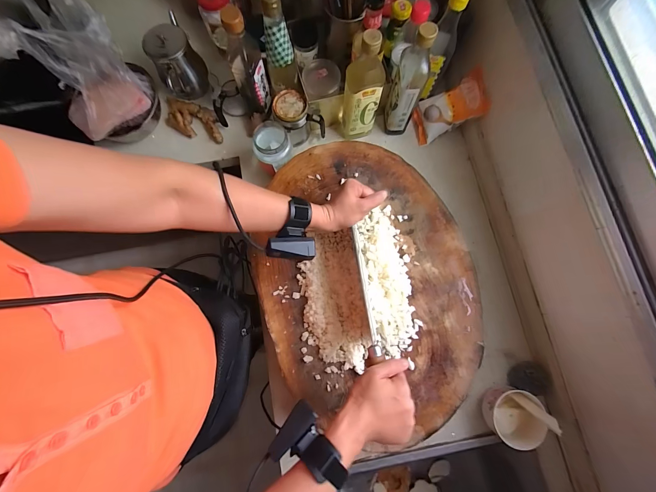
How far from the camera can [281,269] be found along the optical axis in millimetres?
519

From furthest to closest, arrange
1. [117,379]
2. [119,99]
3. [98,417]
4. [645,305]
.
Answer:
[119,99] → [645,305] → [117,379] → [98,417]

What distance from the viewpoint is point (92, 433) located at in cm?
19.8

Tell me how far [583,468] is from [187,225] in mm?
828

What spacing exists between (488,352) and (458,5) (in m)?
0.66

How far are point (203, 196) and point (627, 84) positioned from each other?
0.58 m

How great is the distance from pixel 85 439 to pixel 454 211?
0.70 m

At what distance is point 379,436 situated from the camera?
0.35m

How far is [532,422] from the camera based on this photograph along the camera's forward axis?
51.9 centimetres

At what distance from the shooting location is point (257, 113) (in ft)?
2.08

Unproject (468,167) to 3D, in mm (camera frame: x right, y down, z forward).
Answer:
(333, -186, 669)

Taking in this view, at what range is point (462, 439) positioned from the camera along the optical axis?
55.5 centimetres

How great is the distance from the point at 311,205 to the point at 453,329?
339mm

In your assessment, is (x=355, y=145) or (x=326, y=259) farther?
(x=355, y=145)

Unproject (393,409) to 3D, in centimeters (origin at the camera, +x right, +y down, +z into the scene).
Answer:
(8.1, 20.3, 34.9)

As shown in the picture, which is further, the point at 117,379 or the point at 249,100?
the point at 249,100

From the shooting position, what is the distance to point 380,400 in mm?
348

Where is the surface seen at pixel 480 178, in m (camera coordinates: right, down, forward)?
(0.354, -0.157, 0.653)

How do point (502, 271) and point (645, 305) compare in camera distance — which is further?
point (502, 271)

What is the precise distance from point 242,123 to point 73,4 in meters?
0.33

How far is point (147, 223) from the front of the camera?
1.005ft

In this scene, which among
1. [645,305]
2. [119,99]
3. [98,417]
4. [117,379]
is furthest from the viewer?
[119,99]

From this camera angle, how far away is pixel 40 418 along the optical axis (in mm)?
168
